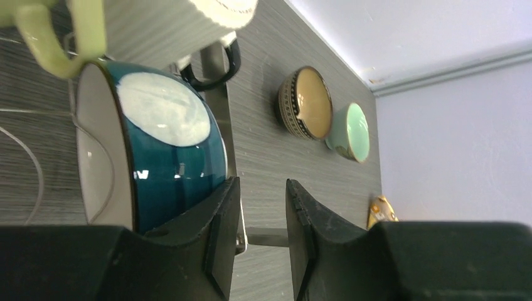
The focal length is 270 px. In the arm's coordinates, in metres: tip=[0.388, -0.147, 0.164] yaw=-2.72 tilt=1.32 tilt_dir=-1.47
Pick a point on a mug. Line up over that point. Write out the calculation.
Mug: at (24, 14)
Where the gripper would land: (134, 202)
Gap right in the picture ≈ -0.105 m
Gap up in the picture ≈ 0.084 m
Picture right, in the arm's axes = (cos(yaw), sin(yaw)) = (cos(-2.72), sin(-2.72)) = (-0.912, -0.409)
Picture up, in the arm's axes = (-sin(yaw), cos(yaw)) = (0.409, -0.912)
Move = gap right × picture right + gap up × picture up = -0.105 × (-0.912, -0.409) + 0.084 × (0.409, -0.912) = (0.130, -0.034) m
New position = tip + move = (0.388, -0.147) + (0.130, -0.034) = (0.518, -0.181) m
Length of the move = √(0.130² + (-0.034)²) = 0.134 m
Lined up before moving (within 0.02 m)? 0.134 ≥ 0.02, so no
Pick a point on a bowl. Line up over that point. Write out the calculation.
Bowl: at (303, 103)
Where the gripper would land: (134, 202)
Gap right in the picture ≈ 0.184 m
Gap up in the picture ≈ 0.147 m
Picture right, in the arm's axes = (cos(yaw), sin(yaw)) = (cos(-2.72), sin(-2.72)) = (-0.912, -0.409)
Picture up, in the arm's axes = (-sin(yaw), cos(yaw)) = (0.409, -0.912)
Move = gap right × picture right + gap up × picture up = 0.184 × (-0.912, -0.409) + 0.147 × (0.409, -0.912) = (-0.108, -0.209) m
New position = tip + move = (0.388, -0.147) + (-0.108, -0.209) = (0.280, -0.356) m
Length of the move = √((-0.108)² + (-0.209)²) = 0.235 m
Lined up before moving (within 0.02 m)? 0.235 ≥ 0.02, so no
